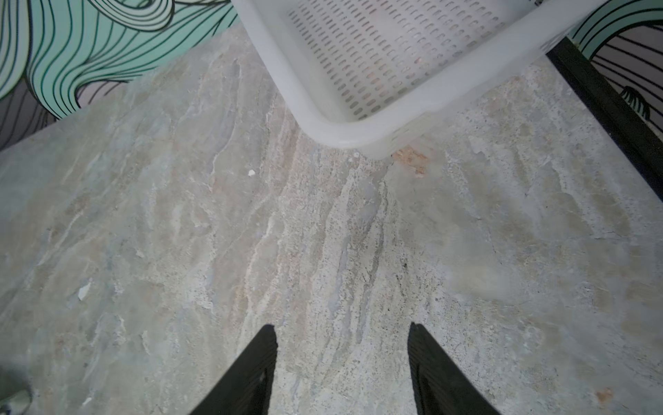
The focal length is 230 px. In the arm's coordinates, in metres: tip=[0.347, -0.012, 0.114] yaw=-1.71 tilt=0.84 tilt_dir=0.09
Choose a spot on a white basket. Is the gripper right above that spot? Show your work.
White basket: at (374, 66)
Going straight down, the gripper lands at: (366, 317)
Offset right in the image ~ 0.017 m
Offset up in the image ~ 0.236 m
Image right, in the arm's axes = (cos(yaw), sin(yaw)) = (cos(-1.71), sin(-1.71)) = (-0.139, -0.990)
Image up, in the arm's axes = (-sin(yaw), cos(yaw)) = (0.990, -0.139)
Move = offset right * image right + offset up * image up = 0.017 * (-0.139, -0.990) + 0.236 * (0.990, -0.139) = (0.231, -0.050) m
New position = tip + move = (0.347, -0.012) + (0.231, -0.050) = (0.578, -0.062) m
Length of the move = sqrt(0.231**2 + (-0.050)**2) = 0.236 m
Lined up (within 0.02 m)? 0.236 >= 0.02, so no
